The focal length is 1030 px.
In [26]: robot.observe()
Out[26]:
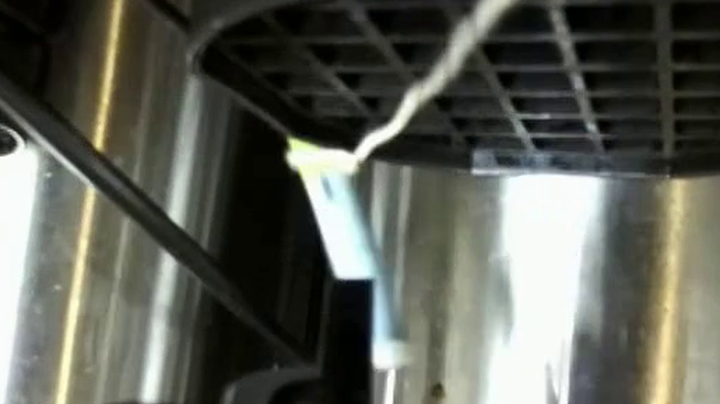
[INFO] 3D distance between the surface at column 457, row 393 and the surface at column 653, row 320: 4 cm
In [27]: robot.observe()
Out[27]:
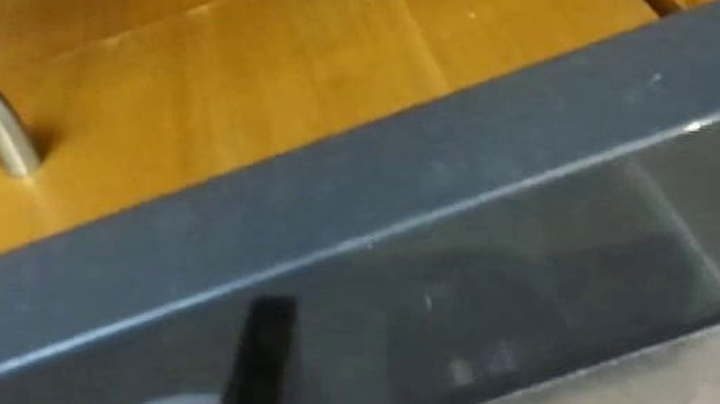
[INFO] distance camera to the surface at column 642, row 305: 20 cm
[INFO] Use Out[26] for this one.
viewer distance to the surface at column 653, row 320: 21 cm
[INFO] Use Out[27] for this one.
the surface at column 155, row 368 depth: 19 cm
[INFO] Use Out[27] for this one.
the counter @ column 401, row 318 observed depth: 19 cm
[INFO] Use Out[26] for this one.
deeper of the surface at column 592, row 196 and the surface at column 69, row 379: The surface at column 69, row 379
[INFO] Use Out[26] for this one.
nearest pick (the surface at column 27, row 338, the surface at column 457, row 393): The surface at column 457, row 393
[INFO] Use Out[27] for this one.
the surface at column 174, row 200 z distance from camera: 20 cm
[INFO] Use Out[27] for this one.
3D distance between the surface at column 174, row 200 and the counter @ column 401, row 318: 5 cm
